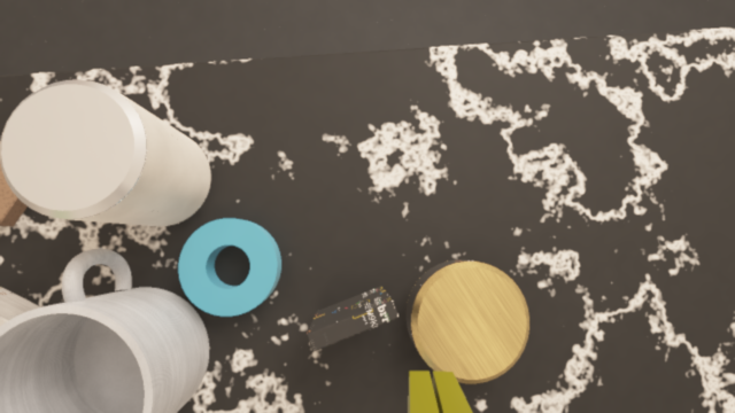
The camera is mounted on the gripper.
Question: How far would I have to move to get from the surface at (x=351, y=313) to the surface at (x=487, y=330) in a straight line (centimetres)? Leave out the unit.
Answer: 10.3

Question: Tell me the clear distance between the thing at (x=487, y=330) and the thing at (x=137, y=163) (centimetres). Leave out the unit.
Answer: 17.4

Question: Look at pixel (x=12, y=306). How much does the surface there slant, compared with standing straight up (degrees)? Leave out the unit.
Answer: 0

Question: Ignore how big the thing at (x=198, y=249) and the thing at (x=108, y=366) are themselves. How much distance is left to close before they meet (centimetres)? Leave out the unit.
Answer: 0.9

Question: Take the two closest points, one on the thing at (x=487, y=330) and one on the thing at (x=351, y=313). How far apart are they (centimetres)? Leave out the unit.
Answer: 1.6

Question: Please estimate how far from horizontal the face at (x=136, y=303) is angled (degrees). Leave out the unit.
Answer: 90

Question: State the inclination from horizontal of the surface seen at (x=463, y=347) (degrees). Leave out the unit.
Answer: 0

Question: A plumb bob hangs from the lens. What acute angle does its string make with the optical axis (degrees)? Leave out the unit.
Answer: 6

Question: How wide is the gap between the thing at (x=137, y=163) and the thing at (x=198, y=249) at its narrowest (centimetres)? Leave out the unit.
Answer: 1.5

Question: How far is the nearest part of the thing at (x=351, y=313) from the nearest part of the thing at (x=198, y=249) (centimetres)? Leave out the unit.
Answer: 3.7

